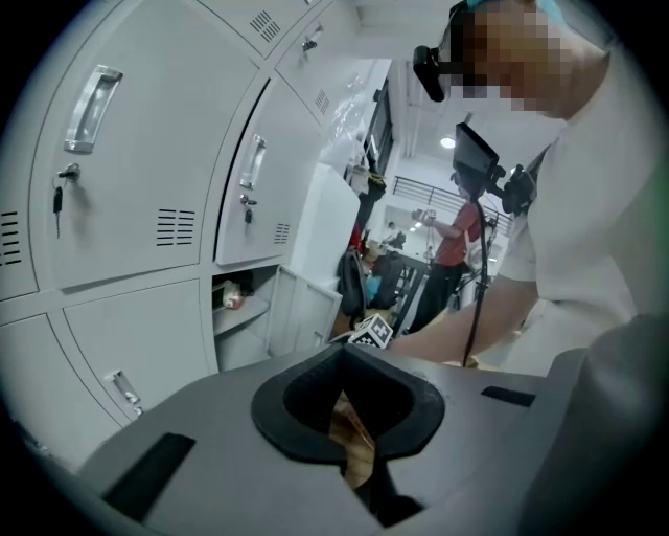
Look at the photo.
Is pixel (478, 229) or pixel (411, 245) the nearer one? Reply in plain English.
Comparing pixel (478, 229) with pixel (411, 245), the nearer to the camera is pixel (478, 229).
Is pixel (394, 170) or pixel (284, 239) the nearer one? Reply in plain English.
Comparing pixel (394, 170) with pixel (284, 239), the nearer to the camera is pixel (284, 239).
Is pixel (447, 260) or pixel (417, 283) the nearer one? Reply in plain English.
Comparing pixel (447, 260) with pixel (417, 283), the nearer to the camera is pixel (447, 260).
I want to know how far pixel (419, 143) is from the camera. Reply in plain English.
In camera coordinates, pixel (419, 143) has a depth of 4.37 meters.
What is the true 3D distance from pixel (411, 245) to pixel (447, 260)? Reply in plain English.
A straight line from pixel (411, 245) to pixel (447, 260) would be 4.52 meters long.
